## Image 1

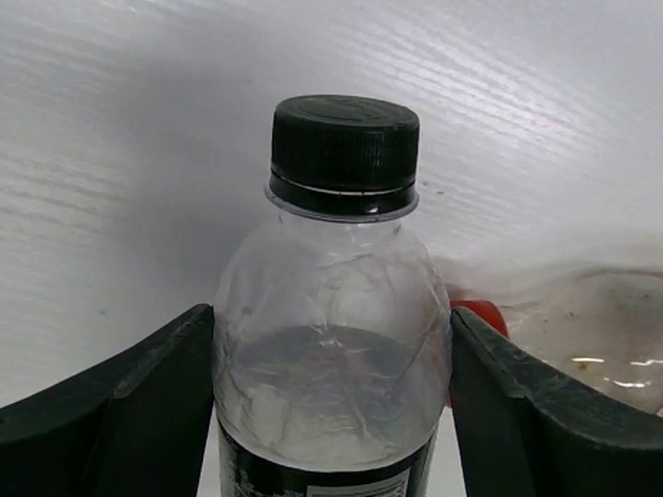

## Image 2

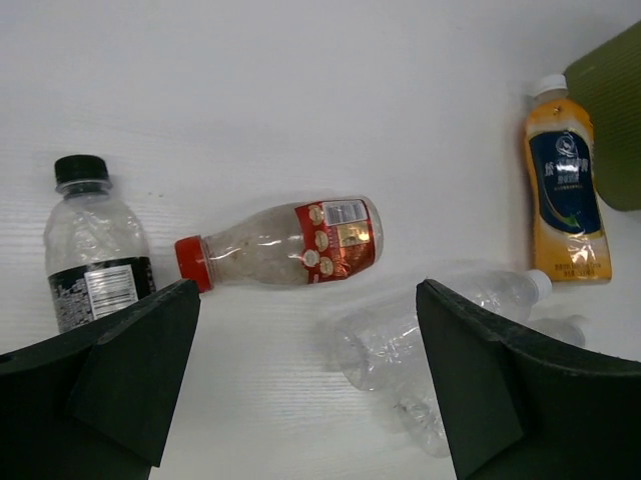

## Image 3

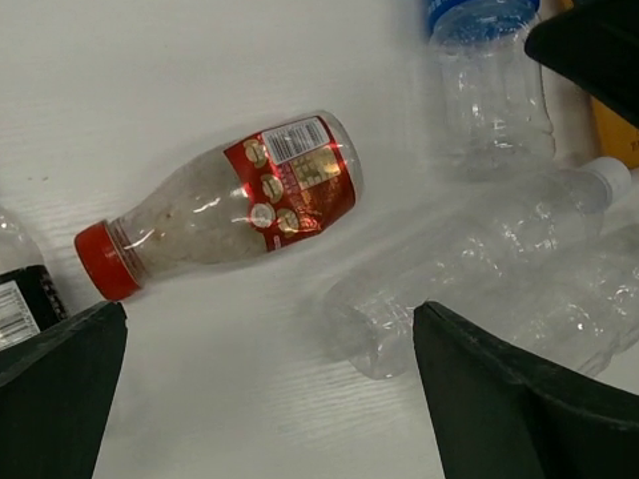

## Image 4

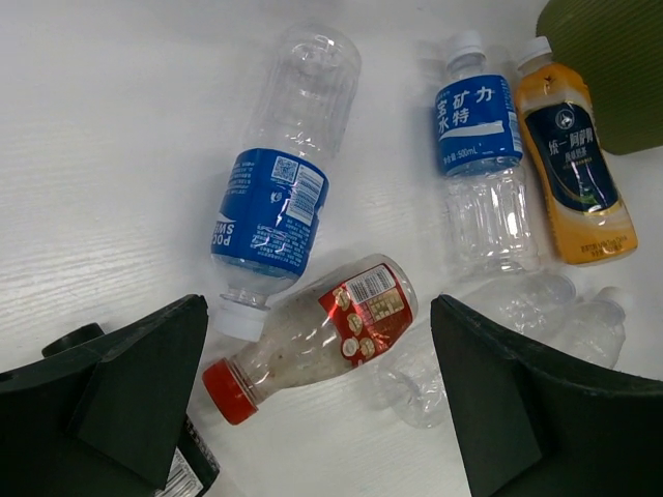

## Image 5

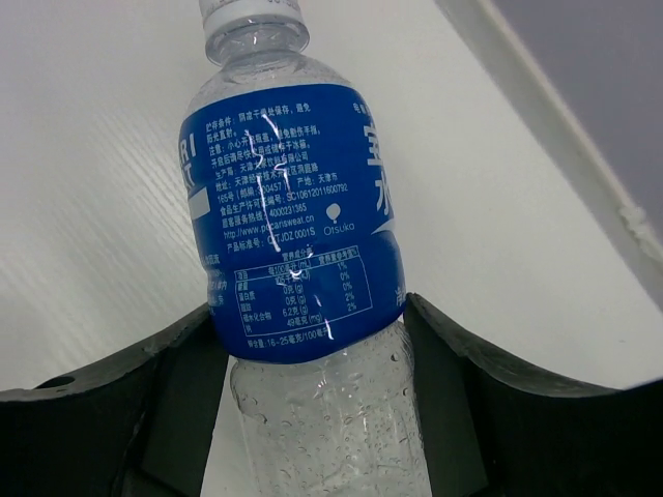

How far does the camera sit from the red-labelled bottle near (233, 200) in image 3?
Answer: 0.252 m.
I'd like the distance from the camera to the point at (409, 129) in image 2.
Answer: 0.374 m.
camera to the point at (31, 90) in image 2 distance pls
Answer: 0.264 m.
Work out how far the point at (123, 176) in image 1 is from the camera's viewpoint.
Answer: 0.180 m.
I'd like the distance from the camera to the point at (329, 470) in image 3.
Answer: 0.300 m.
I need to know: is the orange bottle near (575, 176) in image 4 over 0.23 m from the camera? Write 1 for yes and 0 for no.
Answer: 1
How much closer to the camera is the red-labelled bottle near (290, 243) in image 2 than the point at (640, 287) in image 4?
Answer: 0.190 m.
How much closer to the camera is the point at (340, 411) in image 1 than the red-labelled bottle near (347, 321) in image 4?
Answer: 0.145 m.
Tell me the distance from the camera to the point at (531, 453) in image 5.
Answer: 0.057 m.
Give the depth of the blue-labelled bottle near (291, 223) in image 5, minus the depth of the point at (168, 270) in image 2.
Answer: -0.188 m.
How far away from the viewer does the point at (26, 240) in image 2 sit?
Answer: 0.254 m.
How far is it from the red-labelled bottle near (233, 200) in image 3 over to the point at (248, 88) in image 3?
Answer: 0.092 m.
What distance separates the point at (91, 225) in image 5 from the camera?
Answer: 0.214 m.
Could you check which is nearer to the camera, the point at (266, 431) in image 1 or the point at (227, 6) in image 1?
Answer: The point at (266, 431) in image 1.
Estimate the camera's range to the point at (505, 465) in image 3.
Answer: 0.090 m.
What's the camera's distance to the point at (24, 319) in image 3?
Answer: 0.213 m.
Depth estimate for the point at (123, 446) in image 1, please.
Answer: 0.089 m.
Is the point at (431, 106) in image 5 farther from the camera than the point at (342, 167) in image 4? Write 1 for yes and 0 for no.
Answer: 0
